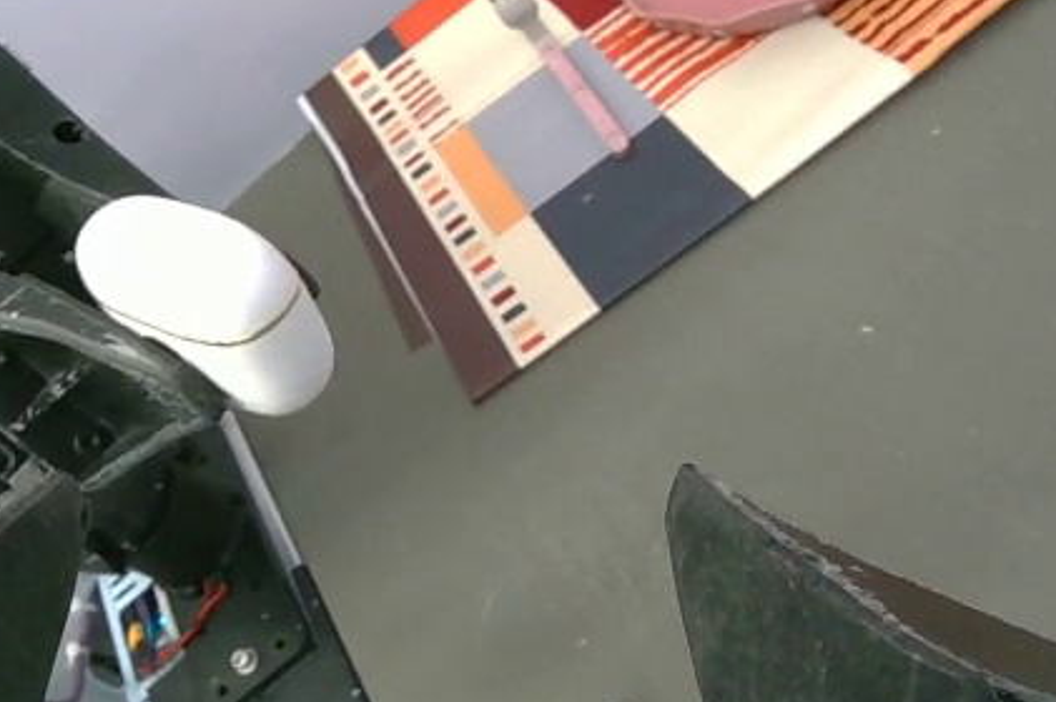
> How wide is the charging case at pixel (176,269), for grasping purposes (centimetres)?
2.7 cm
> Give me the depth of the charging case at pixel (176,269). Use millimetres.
181 mm
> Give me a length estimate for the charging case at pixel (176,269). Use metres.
0.056 m
